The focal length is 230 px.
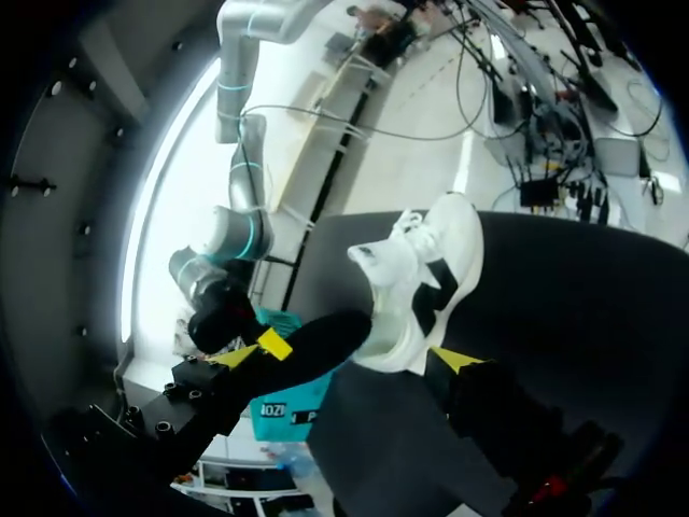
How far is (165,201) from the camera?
2.309 m

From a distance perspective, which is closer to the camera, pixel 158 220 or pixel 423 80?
pixel 423 80

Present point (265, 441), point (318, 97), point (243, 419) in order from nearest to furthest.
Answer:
point (265, 441) < point (243, 419) < point (318, 97)

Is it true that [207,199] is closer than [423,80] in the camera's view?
No

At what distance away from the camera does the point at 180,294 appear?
2592 millimetres

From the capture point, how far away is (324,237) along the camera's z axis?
846 millimetres

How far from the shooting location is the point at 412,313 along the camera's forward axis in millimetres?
274

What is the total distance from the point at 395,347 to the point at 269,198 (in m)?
3.015

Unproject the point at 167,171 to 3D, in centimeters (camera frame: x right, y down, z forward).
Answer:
(-246.0, -127.8, 223.5)

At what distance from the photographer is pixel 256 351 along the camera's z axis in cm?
10.1

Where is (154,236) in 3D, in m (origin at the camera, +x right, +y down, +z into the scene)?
(-2.646, -0.386, 2.316)

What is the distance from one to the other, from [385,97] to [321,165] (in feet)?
4.794

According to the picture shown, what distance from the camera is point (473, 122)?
48.20 inches

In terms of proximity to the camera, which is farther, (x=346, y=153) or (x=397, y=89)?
(x=346, y=153)

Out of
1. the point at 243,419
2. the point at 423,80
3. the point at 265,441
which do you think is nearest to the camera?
the point at 265,441

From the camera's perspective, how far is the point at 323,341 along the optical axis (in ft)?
0.892

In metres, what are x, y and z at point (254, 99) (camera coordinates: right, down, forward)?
(-1.353, -2.455, 2.541)

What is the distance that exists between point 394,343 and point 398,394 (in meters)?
0.129

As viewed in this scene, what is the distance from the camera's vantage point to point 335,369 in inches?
20.89

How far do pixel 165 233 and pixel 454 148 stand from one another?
11.318 feet

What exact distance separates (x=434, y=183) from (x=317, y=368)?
5.200ft

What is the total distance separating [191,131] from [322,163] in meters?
2.094

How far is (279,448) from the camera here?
5.232ft
